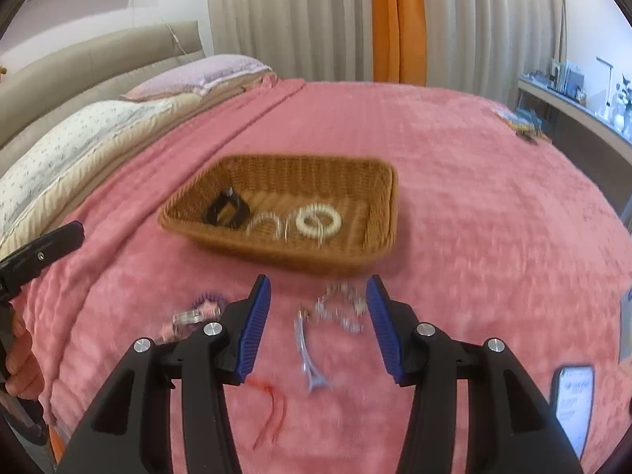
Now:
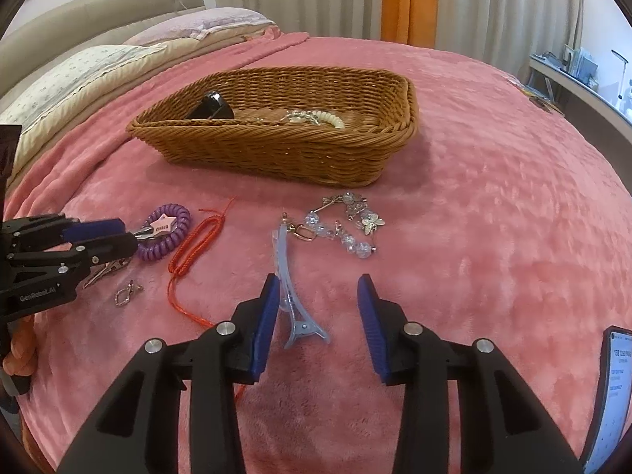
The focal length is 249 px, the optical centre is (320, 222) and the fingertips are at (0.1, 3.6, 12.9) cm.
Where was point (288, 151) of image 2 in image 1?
[299, 259]
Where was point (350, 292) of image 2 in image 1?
[347, 358]
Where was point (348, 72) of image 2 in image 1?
[343, 161]
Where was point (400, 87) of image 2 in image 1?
[386, 179]
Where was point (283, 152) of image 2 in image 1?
[296, 258]
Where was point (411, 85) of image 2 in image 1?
[395, 175]
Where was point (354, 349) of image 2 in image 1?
[349, 395]
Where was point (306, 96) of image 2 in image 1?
[308, 181]
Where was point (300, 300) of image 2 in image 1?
[314, 364]
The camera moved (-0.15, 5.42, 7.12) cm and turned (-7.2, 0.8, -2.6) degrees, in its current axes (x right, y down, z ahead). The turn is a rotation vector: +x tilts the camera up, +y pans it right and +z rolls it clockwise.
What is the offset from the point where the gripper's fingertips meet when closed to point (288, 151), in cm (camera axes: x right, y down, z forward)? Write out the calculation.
Same point in image 1: (299, 259)
Lens distortion: small
With the camera's turn undone = (299, 259) rotated by (7.2, -0.8, 2.6) degrees = (295, 226)
Parallax in y = 226 − 151 = 75 px
Pixels from centre = 226 − 222 = 4 px
Depth = (focal length × move down − pixels from centre × move ahead) / parallax = (249 × 5.42 − 4 × 7.12) / 75 = (1349.58 − 28.48) / 75 = 1321.1 / 75 = 17.6 cm
Right of the camera ≈ -2.3 cm
Down from the camera ≈ -5.3 cm
Offset = (right, down, depth) − fingertips = (-2.3, -5.3, 17.6) − (0.1, 3.6, 12.9) = (-2.4, -8.9, 4.7) cm
Between the fingers? no
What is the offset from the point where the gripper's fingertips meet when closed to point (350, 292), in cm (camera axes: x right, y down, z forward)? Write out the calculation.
Same point in image 1: (347, 358)
Lens distortion: too large to triangulate
Depth by eye ≈ 13.4 cm
Right of the camera ≈ 1.7 cm
Down from the camera ≈ 3.9 cm
Offset = (right, down, depth) − fingertips = (1.7, 3.9, 13.4) − (0.1, 3.6, 12.9) = (1.6, 0.3, 0.5) cm
Between the fingers? yes
